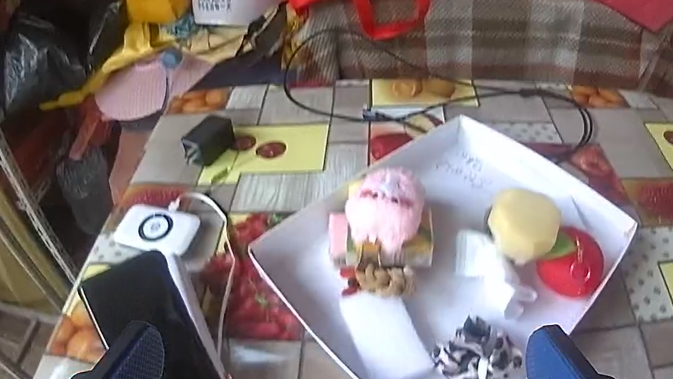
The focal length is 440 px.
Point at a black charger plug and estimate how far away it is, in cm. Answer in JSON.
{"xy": [208, 140], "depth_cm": 53.0}
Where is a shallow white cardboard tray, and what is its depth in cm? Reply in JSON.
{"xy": [279, 261], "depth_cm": 41.5}
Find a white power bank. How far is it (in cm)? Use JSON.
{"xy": [156, 229], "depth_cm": 44.5}
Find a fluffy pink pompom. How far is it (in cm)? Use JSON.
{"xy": [387, 204], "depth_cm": 33.4}
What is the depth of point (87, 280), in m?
0.274
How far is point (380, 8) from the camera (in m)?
0.669
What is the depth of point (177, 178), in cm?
53.0
